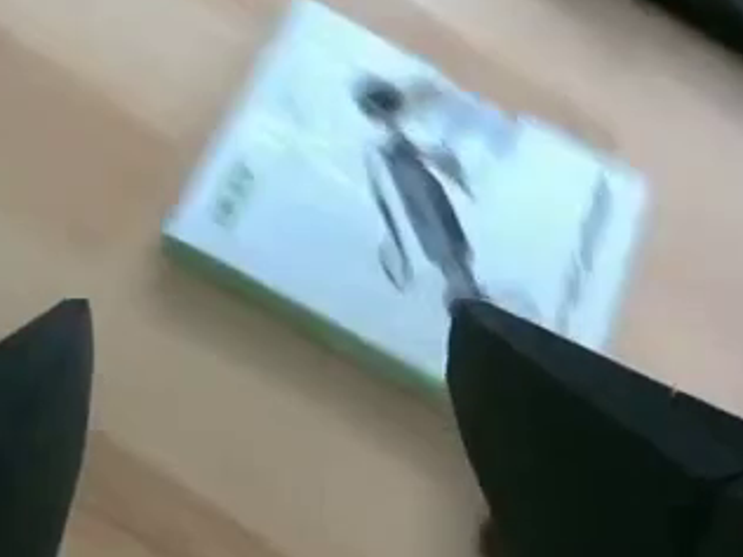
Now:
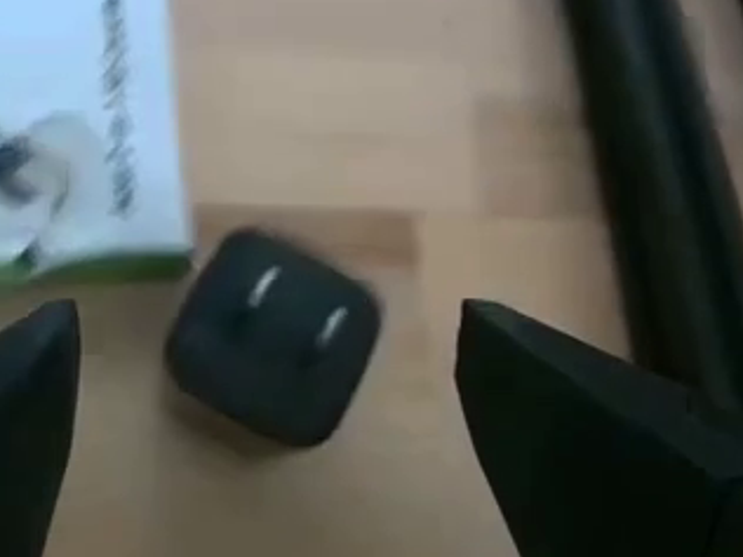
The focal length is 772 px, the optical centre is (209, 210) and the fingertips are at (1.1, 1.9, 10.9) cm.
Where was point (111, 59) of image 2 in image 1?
[576, 268]
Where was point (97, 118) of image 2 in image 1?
[549, 312]
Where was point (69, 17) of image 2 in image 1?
[556, 215]
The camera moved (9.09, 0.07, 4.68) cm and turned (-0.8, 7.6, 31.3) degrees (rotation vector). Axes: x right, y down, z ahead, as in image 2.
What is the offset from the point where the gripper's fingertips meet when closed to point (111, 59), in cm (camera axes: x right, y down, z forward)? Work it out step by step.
Match in image 1: (576, 268)
Lens distortion: small
With the camera's turn undone = (576, 268) rotated by (0.8, -7.6, -31.3) degrees = (437, 92)
Shift in x = 437 - 111 = 326 px
Pixels from centre = 437 - 209 = 228 px
Depth = (focal length × move right - pixels from centre × move ahead) / shift = (772 × 9.09 - 228 × 4.68) / 326 = (7017.48 - 1067.04) / 326 = 5950.44 / 326 = 18.3 cm
Right of the camera = (x - centre x) × depth / focal length = (111 - 209) × 18.3 / 772 = -2.3 cm
Down from the camera = (y - centre y) × depth / focal length = (59 - 210) × 18.3 / 772 = -3.6 cm
From the fingertips = (right, down, depth) - fingertips = (-2.3, -3.6, 18.3) - (1.1, 1.9, 10.9) = (-3.4, -5.5, 7.4) cm
Between the fingers? no
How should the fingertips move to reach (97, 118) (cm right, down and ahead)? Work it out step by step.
Match in image 1: (549, 312)
Lens distortion: small
With the camera's turn undone = (549, 312) rotated by (0.8, -7.6, -31.3) degrees = (438, 141)
Shift in x = 438 - 97 = 341 px
Pixels from centre = 438 - 209 = 229 px
Depth = (focal length × move right - pixels from centre × move ahead) / shift = (772 × 9.09 - 229 × 4.68) / 341 = (7017.48 - 1071.72) / 341 = 5945.76 / 341 = 17.4 cm
Right of the camera = (x - centre x) × depth / focal length = (97 - 209) × 17.4 / 772 = -2.5 cm
Down from the camera = (y - centre y) × depth / focal length = (118 - 210) × 17.4 / 772 = -2.1 cm
From the fingertips = (right, down, depth) - fingertips = (-2.5, -2.1, 17.4) - (1.1, 1.9, 10.9) = (-3.6, -4.0, 6.5) cm
Between the fingers? no
